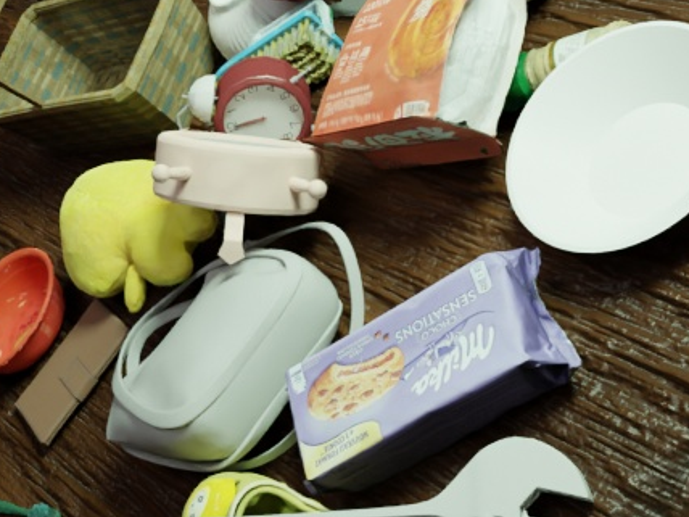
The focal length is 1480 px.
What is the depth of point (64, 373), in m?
1.286
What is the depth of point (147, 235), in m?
1.232
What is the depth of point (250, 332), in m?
1.097
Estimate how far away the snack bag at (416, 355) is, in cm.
98.1
